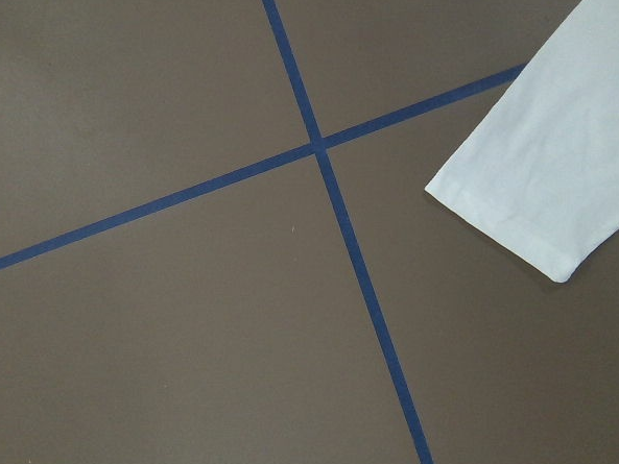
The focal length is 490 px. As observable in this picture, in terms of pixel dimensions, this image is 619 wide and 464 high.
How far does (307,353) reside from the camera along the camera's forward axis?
40.4 centimetres

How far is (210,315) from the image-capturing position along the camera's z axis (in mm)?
418

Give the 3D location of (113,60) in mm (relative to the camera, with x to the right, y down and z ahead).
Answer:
(-177, -155, 440)

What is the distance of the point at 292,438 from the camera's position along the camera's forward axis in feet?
1.322

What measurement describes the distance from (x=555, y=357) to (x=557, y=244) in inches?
3.46

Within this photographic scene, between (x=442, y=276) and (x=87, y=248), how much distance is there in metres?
0.311

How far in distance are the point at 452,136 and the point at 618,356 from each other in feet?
0.699

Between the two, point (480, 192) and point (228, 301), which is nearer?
point (480, 192)

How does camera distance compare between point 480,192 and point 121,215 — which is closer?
point 480,192

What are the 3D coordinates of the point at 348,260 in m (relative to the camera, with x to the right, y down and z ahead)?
(0.032, 0.023, 0.403)

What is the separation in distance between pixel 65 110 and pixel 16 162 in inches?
2.67

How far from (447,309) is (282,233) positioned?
14.9 centimetres

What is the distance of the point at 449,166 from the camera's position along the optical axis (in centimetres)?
39.4

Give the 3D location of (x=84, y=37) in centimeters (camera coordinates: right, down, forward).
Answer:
(-20.6, -17.9, 44.5)

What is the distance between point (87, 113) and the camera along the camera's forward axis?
0.442 metres

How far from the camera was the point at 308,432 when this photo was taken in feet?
1.317

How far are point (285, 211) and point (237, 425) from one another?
0.188 m

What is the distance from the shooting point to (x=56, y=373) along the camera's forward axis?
435mm

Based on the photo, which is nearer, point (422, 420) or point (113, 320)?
point (422, 420)

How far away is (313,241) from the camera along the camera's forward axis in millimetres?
408

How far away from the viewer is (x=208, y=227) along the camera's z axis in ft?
1.382
